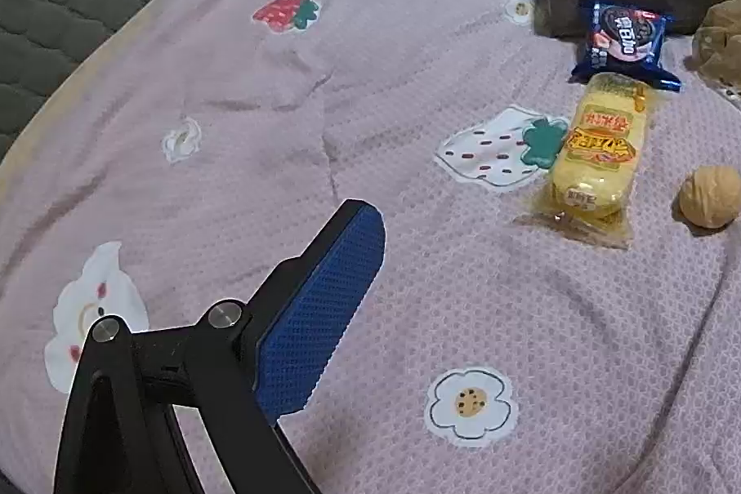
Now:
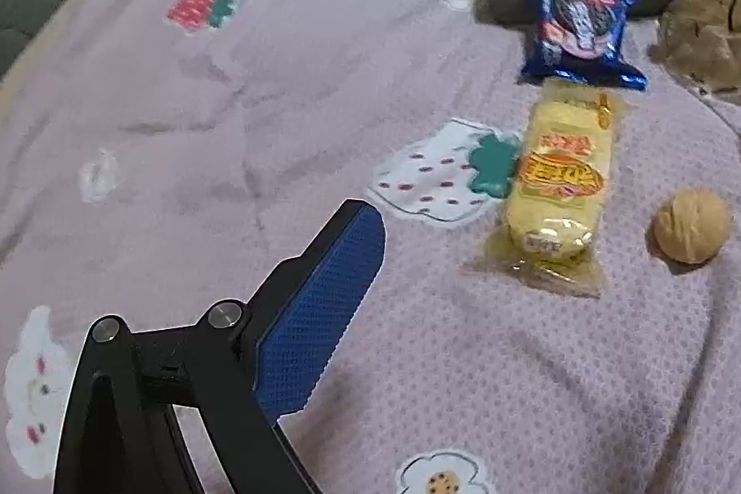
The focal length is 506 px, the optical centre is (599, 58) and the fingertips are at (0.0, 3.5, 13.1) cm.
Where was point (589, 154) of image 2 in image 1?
[624, 130]
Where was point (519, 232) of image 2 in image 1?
[561, 188]
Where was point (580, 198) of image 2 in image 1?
[615, 163]
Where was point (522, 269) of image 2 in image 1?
[562, 221]
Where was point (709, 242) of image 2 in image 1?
[724, 206]
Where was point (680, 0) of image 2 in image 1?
[712, 15]
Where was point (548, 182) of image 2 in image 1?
[589, 150]
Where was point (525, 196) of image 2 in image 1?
[569, 160]
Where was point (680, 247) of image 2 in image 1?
[699, 211]
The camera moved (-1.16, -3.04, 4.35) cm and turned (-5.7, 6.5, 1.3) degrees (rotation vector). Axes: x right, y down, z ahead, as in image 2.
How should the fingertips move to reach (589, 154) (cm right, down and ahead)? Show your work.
Same point in image 1: (624, 130)
Lens distortion: small
With the camera's turn undone = (624, 130) rotated by (5.7, -6.5, -1.3) degrees = (568, 79)
Parallax in y = 79 − 154 = -75 px
Pixels from centre = 79 − 58 = 21 px
Depth = (focal length × move down − pixels from centre × move ahead) / parallax = (506 × (-3.04) − 21 × 4.35) / (-75) = (-1538.24 − 91.35) / (-75) = -1629.59 / (-75) = 21.7 cm
Right of the camera = (x − centre x) × depth / focal length = (589 − 599) × 21.7 / 506 = -0.4 cm
Down from the camera = (y − centre y) × depth / focal length = (154 − 58) × 21.7 / 506 = 4.1 cm
From the fingertips = (right, down, depth) − fingertips = (-0.4, 4.1, 21.7) − (0.0, 3.5, 13.1) = (-0.4, 0.6, 8.6) cm
Would the fingertips close on that exact spot? no
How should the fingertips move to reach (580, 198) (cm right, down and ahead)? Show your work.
Same point in image 1: (615, 163)
Lens distortion: small
With the camera's turn undone = (615, 163) rotated by (5.7, -6.5, -1.3) degrees = (559, 112)
Parallax in y = 112 − 198 = -86 px
Pixels from centre = 112 − 58 = 54 px
Depth = (focal length × move down − pixels from centre × move ahead) / parallax = (506 × (-3.04) − 54 × 4.35) / (-86) = (-1538.24 − 234.9) / (-86) = -1773.14 / (-86) = 20.6 cm
Right of the camera = (x − centre x) × depth / focal length = (580 − 599) × 20.6 / 506 = -0.8 cm
Down from the camera = (y − centre y) × depth / focal length = (198 − 58) × 20.6 / 506 = 5.7 cm
From the fingertips = (right, down, depth) − fingertips = (-0.8, 5.7, 20.6) − (0.0, 3.5, 13.1) = (-0.8, 2.2, 7.5) cm
Would the fingertips close on that exact spot? no
